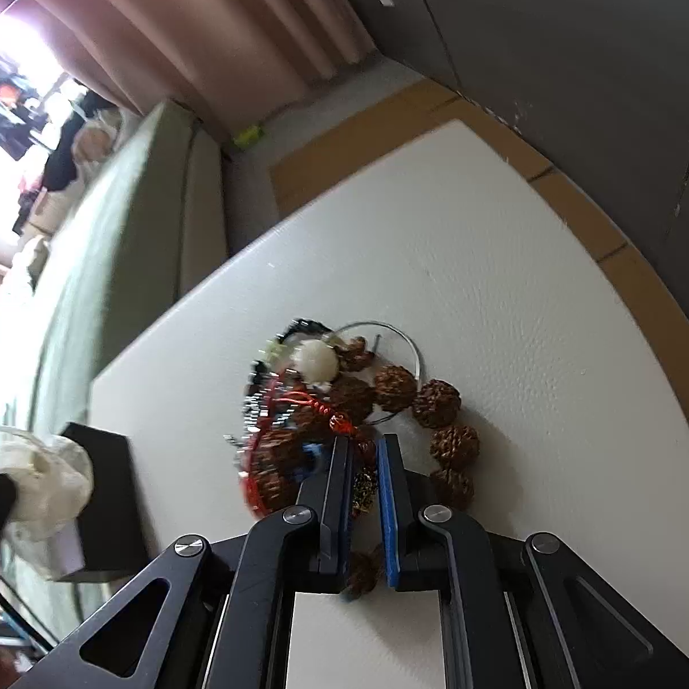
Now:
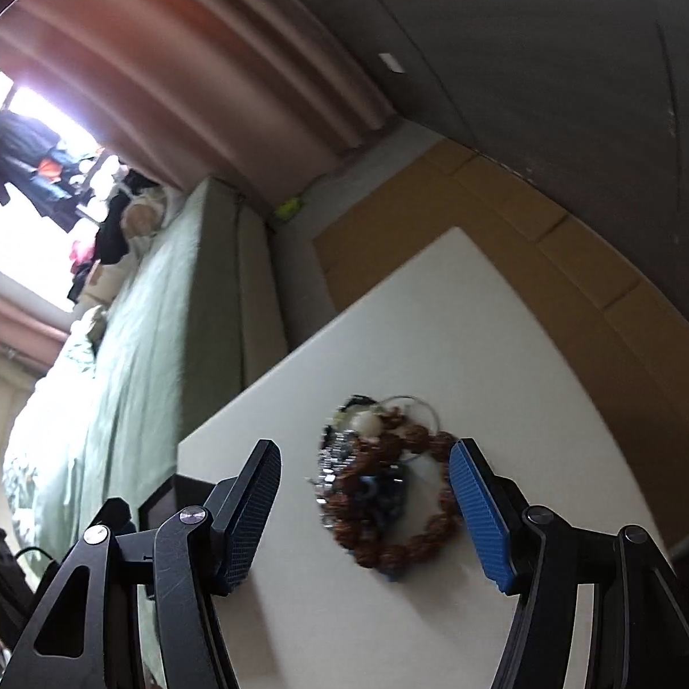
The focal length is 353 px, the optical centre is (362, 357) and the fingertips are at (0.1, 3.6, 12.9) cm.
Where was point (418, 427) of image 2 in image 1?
[395, 369]
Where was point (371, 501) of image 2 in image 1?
[315, 481]
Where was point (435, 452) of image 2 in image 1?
[417, 413]
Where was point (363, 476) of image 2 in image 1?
[305, 443]
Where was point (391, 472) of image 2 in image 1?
[349, 438]
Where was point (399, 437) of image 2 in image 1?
[366, 385]
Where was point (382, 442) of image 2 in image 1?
[336, 391]
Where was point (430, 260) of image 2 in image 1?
[411, 156]
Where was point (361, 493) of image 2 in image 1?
[303, 470]
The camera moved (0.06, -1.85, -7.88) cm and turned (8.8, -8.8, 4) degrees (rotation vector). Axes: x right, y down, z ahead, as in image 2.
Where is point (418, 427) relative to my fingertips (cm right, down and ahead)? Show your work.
In image 1: (395, 369)
Lens distortion: small
Corrected for the turn = (395, 369) rotated by (-8.8, 8.8, -4) degrees = (455, 421)
Disparity in x = 455 - 418 = 37 px
Pixels from centre = 455 - 362 = 93 px
Depth = (focal length · move right - pixels from centre · move ahead) / disparity = (353 · 0.06 - 93 · (-7.88)) / 37 = (21.18 - (-732.84)) / 37 = 754.02 / 37 = 20.4 cm
Right of the camera = (x - centre x) · depth / focal length = (418 - 362) · 20.4 / 353 = 3.2 cm
Down from the camera = (y - centre y) · depth / focal length = (427 - 357) · 20.4 / 353 = 4.0 cm
Offset = (right, down, depth) - fingertips = (3.2, 4.0, 20.4) - (0.1, 3.6, 12.9) = (3.1, 0.4, 7.5) cm
Between the fingers? no
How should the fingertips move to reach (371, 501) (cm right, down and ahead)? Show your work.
In image 1: (315, 481)
Lens distortion: too large to triangulate
Depth by eye ≈ 20.2 cm
Right of the camera ≈ 0.5 cm
Down from the camera ≈ 8.7 cm
Offset = (right, down, depth) - fingertips = (0.5, 8.7, 20.2) - (0.1, 3.6, 12.9) = (0.4, 5.1, 7.3) cm
Between the fingers? no
